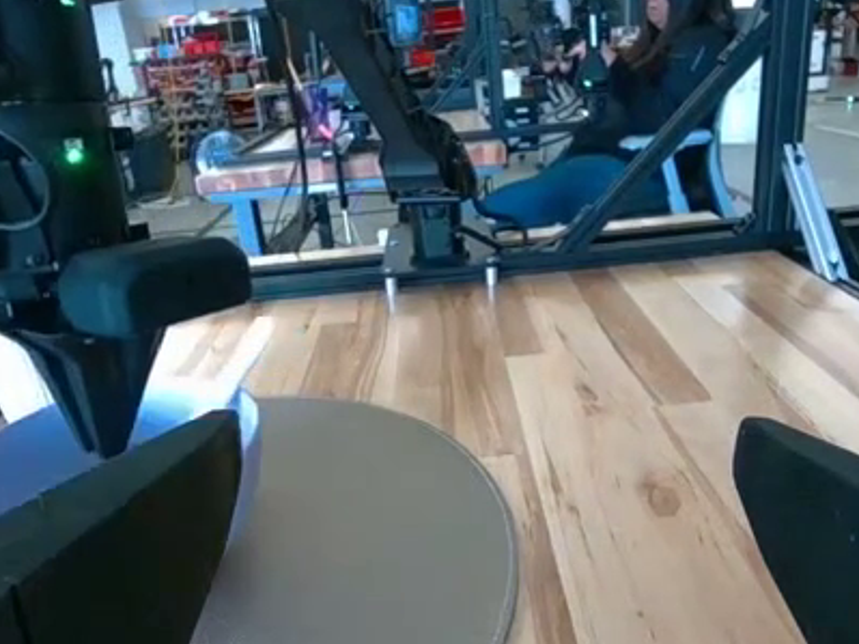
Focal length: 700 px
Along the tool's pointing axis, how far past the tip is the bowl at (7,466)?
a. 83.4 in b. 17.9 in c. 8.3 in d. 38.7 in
c
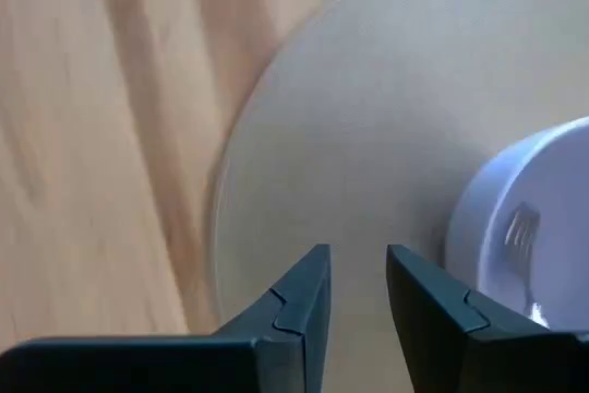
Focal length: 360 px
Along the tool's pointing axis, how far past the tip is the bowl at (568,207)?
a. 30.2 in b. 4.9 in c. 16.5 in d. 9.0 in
b
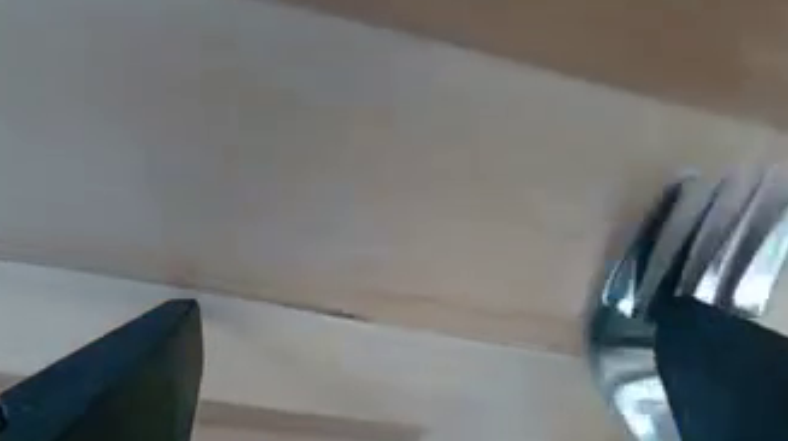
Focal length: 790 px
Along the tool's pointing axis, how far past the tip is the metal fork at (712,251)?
0.4 in.
